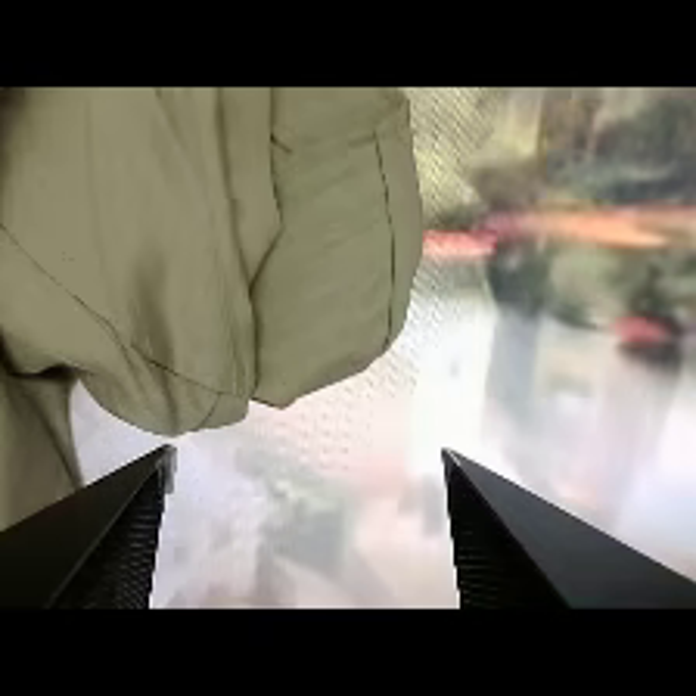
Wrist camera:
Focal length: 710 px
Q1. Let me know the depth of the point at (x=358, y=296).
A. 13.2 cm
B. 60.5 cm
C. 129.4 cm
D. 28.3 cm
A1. D

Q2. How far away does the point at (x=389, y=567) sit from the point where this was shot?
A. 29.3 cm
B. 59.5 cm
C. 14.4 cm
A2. A

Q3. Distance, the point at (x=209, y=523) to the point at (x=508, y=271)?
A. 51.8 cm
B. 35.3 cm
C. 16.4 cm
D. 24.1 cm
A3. C

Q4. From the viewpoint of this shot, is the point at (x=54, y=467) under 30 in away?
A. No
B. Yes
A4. B

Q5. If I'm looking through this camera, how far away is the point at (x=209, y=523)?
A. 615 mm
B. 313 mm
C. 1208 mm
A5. B

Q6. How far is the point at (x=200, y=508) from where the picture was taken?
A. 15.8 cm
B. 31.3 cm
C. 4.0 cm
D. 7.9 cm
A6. B

